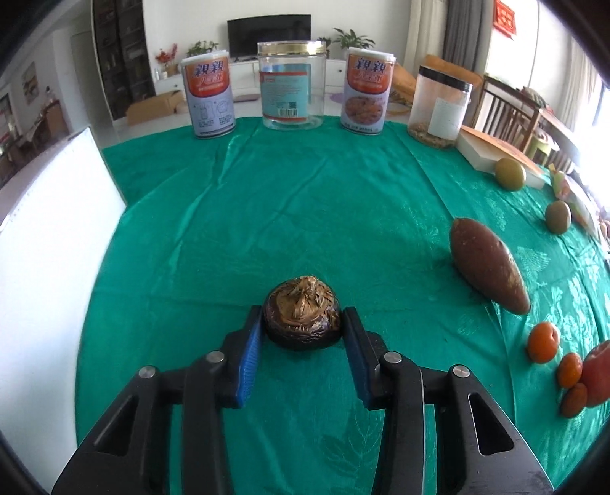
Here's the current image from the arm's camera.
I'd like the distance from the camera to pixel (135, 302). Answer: Roughly 13.1 centimetres
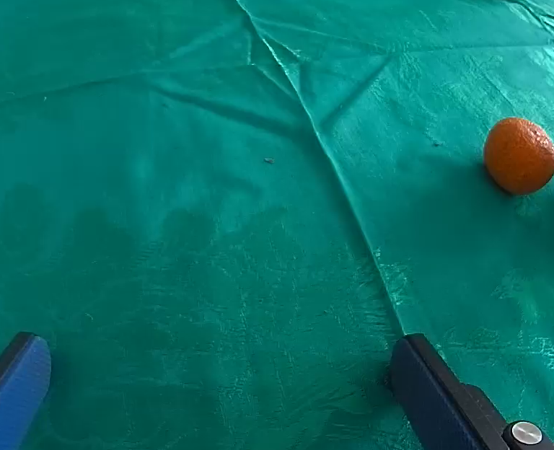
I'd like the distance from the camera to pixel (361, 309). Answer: Roughly 12.8 centimetres
